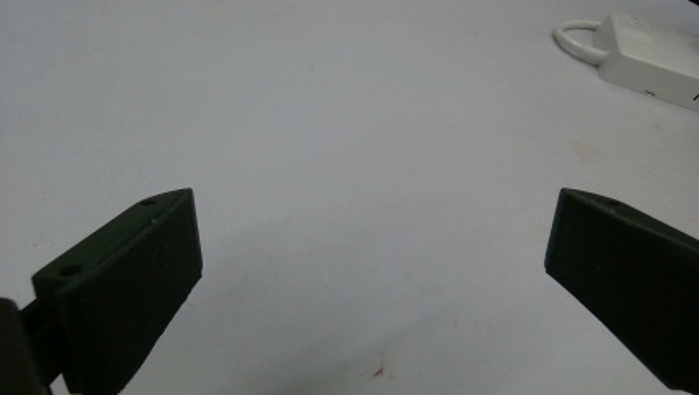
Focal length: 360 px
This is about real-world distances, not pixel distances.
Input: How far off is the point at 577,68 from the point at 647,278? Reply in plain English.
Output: Roughly 12.0 in.
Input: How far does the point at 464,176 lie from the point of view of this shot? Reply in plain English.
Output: 8.0 in.
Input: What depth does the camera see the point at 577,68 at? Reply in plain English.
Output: 12.1 in.
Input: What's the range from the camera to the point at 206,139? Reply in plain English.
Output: I'd say 7.3 in.
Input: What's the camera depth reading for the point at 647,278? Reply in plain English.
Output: Depth: 2.7 in.
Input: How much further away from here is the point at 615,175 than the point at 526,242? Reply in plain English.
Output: 1.8 in more distance.
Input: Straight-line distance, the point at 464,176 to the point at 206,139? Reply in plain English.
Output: That's roughly 5.6 in.
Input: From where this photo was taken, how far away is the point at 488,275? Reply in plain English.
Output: That's 6.6 in.
